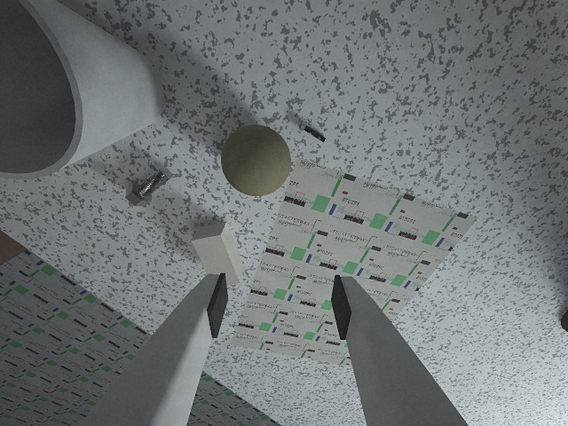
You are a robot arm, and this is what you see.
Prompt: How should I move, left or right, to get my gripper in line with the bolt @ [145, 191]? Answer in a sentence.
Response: With the gripper as reference, the bolt @ [145, 191] sits to the left.

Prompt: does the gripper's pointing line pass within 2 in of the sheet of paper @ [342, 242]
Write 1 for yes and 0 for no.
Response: 0

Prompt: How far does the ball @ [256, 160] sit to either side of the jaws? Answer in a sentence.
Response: The sideways correction needed to align the end effector with the ball @ [256, 160] is 2 cm left.

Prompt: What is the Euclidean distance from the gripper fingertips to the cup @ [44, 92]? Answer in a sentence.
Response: The Euclidean distance from the gripper fingertips to the cup @ [44, 92] is 20 cm.

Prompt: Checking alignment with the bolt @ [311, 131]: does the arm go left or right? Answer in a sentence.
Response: In the photo, the bolt @ [311, 131] is found to the right of the gripper.

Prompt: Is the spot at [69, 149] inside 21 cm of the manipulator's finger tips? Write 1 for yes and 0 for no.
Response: 1

